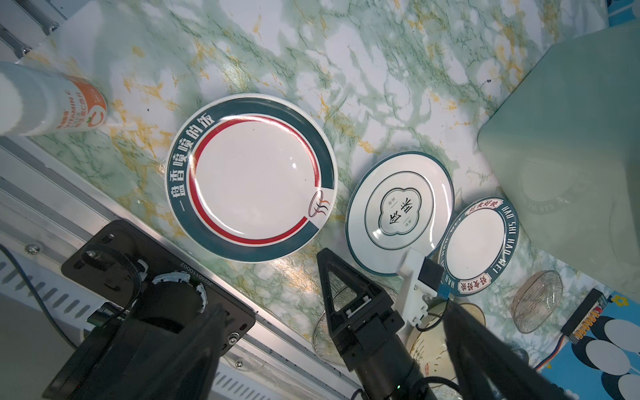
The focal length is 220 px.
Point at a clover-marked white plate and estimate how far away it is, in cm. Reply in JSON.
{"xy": [401, 204], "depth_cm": 33.5}
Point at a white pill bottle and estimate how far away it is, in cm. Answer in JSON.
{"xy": [76, 107], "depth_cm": 17.2}
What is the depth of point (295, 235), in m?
0.287
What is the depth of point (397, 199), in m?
0.331
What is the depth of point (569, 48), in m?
0.323
